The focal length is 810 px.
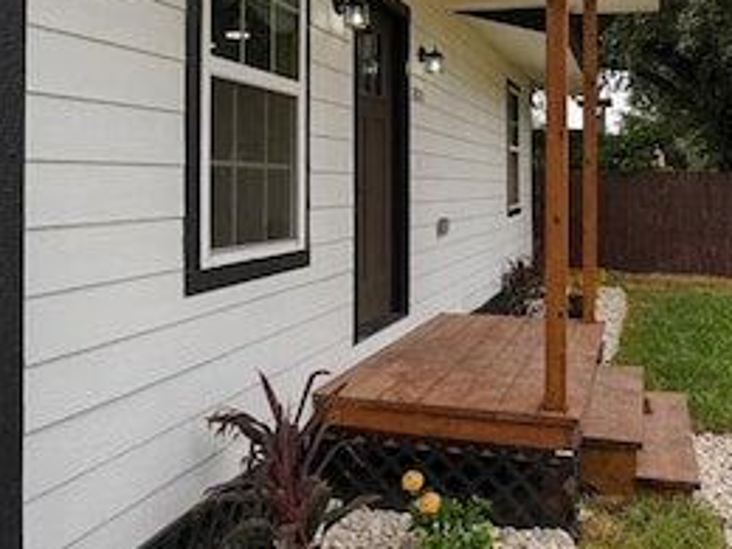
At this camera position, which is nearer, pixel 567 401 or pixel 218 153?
pixel 218 153

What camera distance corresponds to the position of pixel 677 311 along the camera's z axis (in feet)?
26.6

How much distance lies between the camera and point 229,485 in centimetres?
272

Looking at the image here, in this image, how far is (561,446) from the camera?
3.24 metres

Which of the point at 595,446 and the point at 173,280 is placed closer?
the point at 173,280

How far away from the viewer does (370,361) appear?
4.42 m

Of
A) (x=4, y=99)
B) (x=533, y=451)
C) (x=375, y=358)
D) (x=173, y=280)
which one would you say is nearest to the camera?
(x=4, y=99)

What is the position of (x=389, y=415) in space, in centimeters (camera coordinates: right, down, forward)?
(11, 57, 348)

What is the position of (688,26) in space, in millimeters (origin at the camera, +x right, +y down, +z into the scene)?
(4225, -3245, 10111)

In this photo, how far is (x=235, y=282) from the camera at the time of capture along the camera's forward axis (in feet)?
9.89

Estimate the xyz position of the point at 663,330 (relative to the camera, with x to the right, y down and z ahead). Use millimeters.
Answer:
(2613, 472, 7103)

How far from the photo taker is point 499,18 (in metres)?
6.44

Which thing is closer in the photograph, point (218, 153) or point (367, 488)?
point (218, 153)

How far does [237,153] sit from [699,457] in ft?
9.11

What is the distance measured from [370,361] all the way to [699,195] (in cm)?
852

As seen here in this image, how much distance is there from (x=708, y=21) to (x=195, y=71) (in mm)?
9211

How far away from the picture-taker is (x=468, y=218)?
722 centimetres

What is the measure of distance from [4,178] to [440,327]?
3.86m

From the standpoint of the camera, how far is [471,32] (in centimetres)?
688

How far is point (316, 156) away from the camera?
3682mm

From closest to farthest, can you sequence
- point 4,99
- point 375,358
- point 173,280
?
point 4,99, point 173,280, point 375,358

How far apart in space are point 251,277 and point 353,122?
1.39 m

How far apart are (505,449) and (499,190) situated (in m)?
5.72
